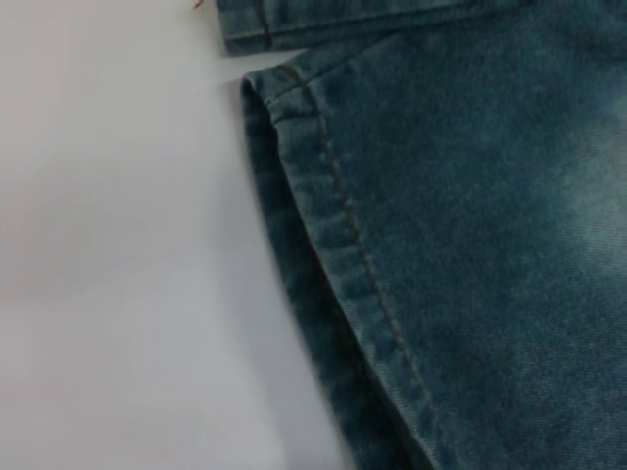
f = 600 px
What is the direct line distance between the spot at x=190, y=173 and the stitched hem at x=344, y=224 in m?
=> About 0.059 m, straight-line.
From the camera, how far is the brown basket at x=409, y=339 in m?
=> I can't spot any brown basket.
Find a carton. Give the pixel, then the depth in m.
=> I don't see a carton.
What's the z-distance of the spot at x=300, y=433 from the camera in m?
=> Maybe 0.206 m.
